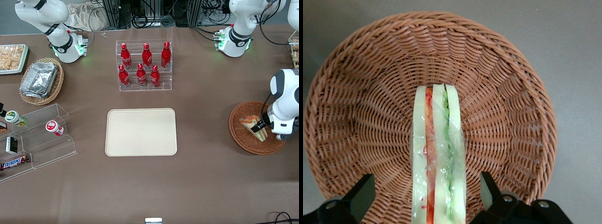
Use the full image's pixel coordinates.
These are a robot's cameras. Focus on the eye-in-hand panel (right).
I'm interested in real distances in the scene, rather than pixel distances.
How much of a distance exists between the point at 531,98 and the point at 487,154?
9.5 cm

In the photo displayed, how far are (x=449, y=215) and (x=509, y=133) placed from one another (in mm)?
133

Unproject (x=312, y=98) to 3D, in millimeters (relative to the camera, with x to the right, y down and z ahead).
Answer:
(-160, -18, 204)

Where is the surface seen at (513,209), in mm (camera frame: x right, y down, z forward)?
(33, 52, 98)

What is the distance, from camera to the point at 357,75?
222 millimetres

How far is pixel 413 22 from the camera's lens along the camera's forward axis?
184 mm

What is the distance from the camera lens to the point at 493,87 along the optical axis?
0.230 meters

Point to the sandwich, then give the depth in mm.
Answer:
[438, 154], 165 mm

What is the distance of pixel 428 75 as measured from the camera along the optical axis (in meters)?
0.231

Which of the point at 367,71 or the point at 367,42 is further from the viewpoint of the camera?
the point at 367,71

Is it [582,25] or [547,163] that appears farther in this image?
[582,25]

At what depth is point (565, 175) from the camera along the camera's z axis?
0.841 ft

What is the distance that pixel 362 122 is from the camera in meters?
0.249

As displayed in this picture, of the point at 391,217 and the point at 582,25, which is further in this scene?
the point at 391,217

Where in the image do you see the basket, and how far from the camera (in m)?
[359,107], 0.247 m

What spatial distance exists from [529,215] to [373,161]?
0.223 m

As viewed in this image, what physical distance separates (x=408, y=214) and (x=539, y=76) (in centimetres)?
26.4

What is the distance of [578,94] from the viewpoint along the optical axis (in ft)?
0.779

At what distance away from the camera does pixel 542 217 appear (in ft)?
0.299
